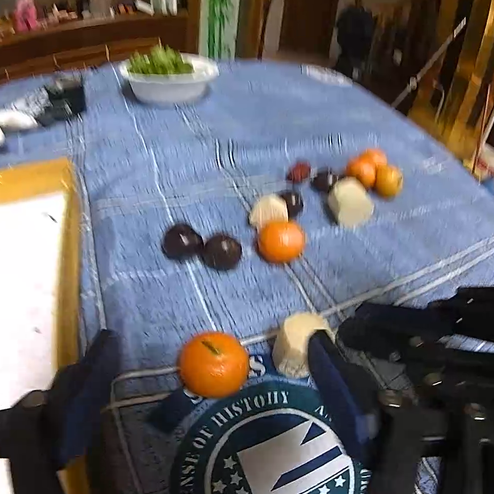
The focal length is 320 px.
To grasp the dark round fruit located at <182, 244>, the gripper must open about 26 mm.
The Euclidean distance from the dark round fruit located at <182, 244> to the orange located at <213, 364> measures 94 mm.
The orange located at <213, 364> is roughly 36 mm across.
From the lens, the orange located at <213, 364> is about 147 mm away.
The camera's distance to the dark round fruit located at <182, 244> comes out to 216 mm.
